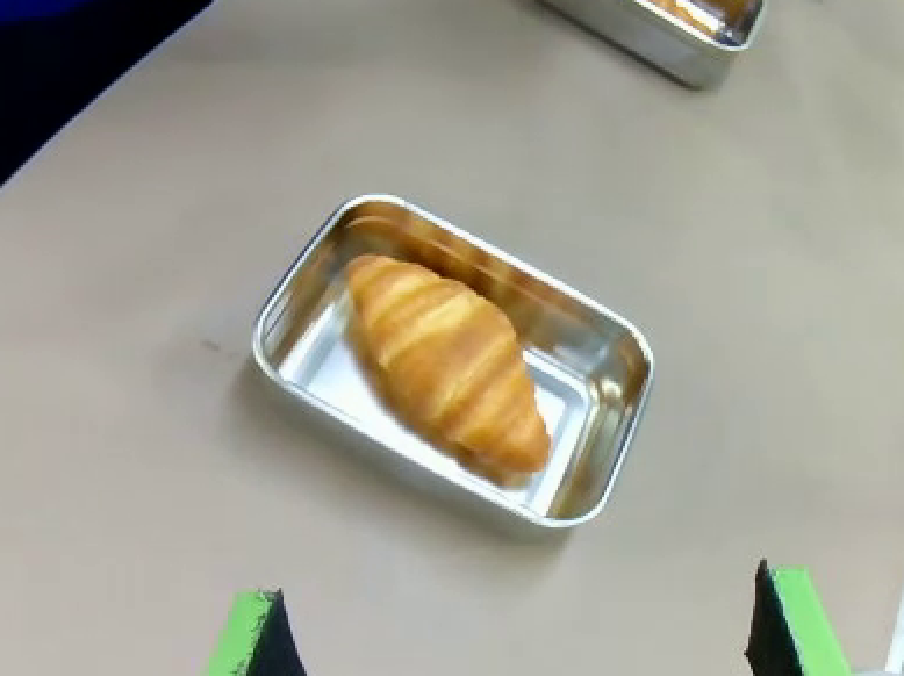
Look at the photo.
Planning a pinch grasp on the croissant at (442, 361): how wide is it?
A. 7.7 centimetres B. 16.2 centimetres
A
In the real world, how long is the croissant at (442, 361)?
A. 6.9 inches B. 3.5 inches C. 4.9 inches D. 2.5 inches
C
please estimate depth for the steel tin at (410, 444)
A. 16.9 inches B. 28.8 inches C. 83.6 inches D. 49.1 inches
A
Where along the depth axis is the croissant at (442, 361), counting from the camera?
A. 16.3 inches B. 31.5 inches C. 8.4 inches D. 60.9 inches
A
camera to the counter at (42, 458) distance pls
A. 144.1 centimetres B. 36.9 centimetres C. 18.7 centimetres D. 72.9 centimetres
B
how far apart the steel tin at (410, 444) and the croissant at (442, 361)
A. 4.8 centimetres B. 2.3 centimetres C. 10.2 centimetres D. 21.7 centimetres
A
